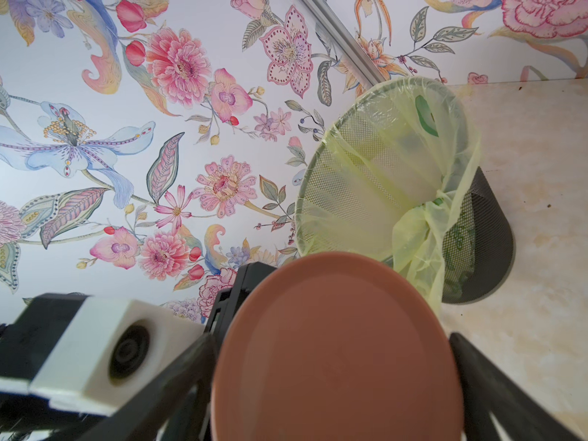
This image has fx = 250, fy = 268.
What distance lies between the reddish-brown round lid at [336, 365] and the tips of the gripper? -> roughly 0.7 in
